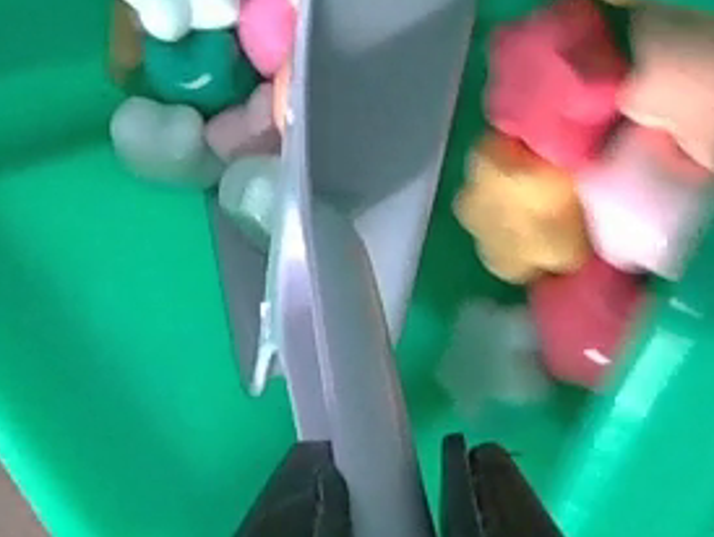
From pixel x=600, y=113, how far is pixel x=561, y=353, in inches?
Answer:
About 1.6 inches.
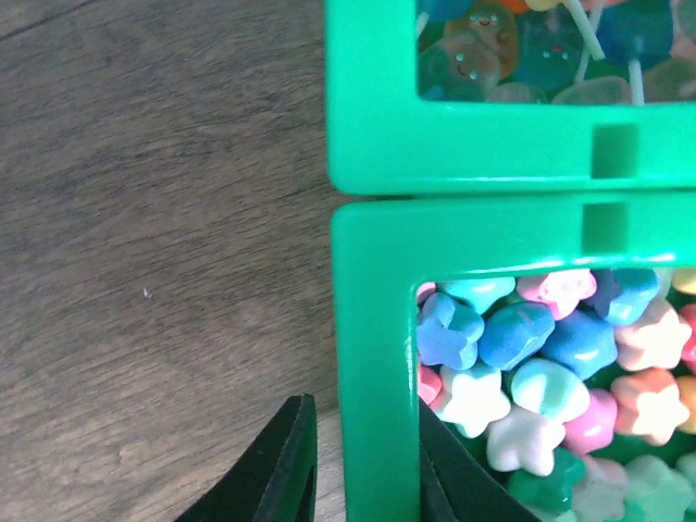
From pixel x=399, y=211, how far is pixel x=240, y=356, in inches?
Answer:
About 3.5 inches.
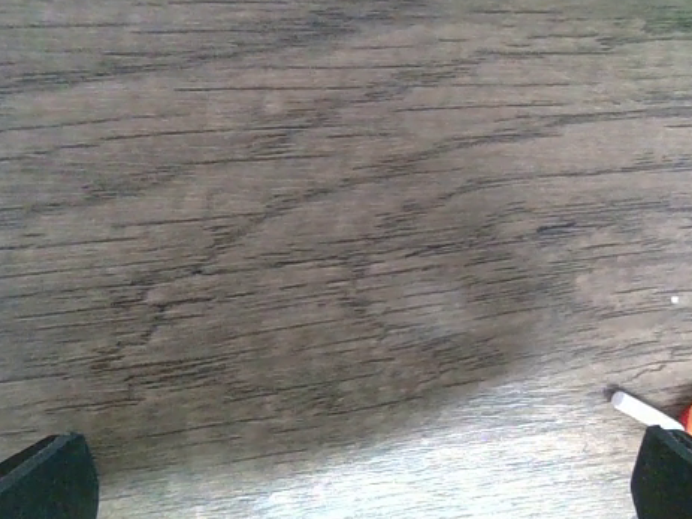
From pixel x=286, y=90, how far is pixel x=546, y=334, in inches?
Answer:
About 2.7 inches.
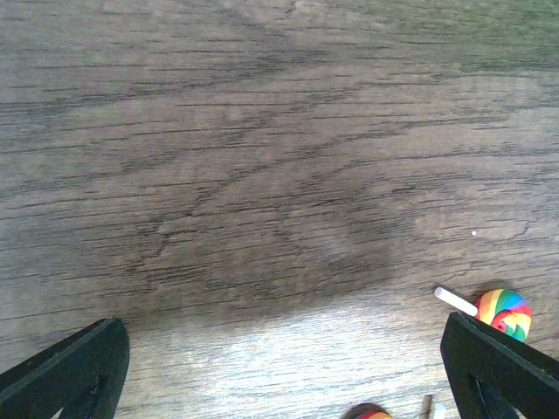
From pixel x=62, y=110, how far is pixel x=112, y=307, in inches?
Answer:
About 2.1 inches.
